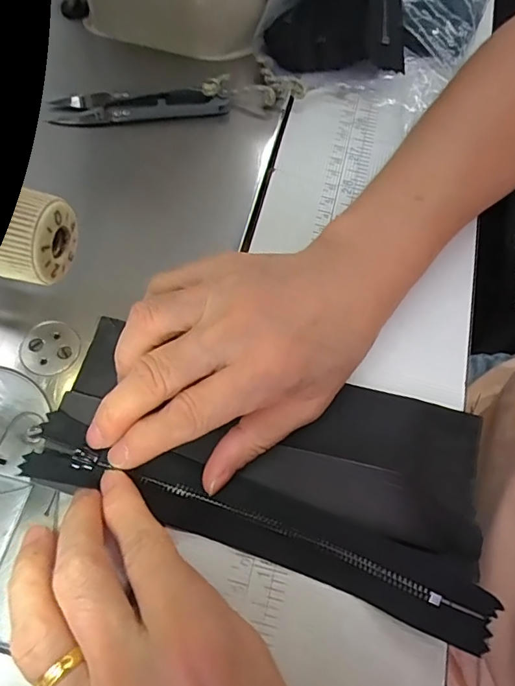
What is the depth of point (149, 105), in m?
0.28
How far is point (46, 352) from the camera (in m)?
0.23
